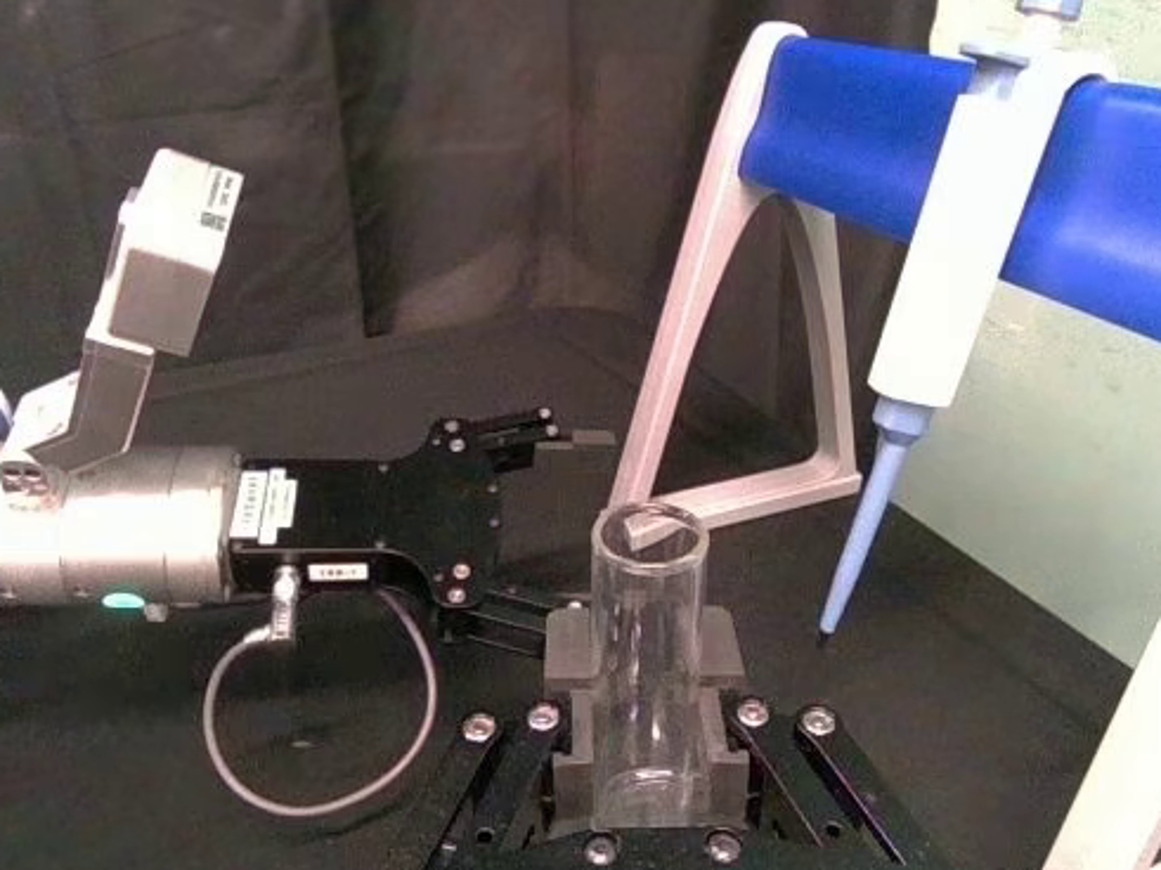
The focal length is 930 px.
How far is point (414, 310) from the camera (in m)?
0.818
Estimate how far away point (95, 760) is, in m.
0.382
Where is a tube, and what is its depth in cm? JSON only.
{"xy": [651, 781], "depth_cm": 14.1}
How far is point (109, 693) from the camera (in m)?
0.414
